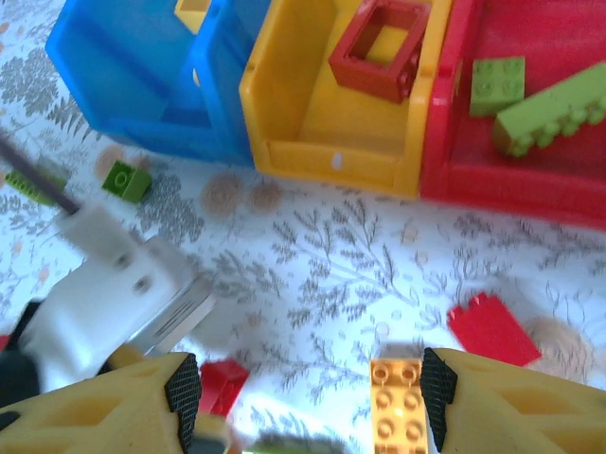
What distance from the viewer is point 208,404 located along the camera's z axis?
0.793 ft

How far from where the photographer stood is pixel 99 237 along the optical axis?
0.159m

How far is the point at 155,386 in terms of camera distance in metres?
0.071

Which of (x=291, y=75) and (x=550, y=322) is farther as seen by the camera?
(x=291, y=75)

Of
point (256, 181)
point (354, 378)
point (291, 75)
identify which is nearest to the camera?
point (354, 378)

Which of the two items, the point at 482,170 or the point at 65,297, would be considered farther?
the point at 482,170

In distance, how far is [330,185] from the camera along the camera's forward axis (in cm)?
28.7

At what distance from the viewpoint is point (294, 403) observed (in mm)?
255

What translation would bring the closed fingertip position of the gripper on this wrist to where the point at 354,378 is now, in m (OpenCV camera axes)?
(0.031, 0.066, 0.152)

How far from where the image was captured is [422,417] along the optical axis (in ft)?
0.686

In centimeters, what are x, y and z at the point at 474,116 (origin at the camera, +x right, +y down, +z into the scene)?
(11.8, -7.6, 25.5)

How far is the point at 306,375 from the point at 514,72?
24.5cm

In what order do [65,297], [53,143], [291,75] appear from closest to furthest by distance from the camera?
[65,297]
[291,75]
[53,143]

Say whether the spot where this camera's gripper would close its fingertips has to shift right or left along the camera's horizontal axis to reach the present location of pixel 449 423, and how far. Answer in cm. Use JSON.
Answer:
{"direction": "right", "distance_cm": 3.0}

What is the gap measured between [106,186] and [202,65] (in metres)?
0.185

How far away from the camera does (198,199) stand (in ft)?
1.077

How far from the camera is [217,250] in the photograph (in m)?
0.308

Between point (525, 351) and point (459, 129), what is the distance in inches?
5.83

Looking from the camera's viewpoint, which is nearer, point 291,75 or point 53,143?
point 291,75

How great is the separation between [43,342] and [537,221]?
27.7cm

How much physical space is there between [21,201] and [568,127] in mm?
518

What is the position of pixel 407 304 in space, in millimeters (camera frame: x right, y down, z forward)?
(68, 52, 246)

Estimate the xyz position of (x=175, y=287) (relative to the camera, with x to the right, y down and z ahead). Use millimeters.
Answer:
(-53, 25, 151)

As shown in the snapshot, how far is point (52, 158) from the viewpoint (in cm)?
41.3

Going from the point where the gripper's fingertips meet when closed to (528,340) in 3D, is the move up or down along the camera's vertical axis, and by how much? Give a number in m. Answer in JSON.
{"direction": "down", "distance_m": 0.024}

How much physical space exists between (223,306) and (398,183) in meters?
0.164

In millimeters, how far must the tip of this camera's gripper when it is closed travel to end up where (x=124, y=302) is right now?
93
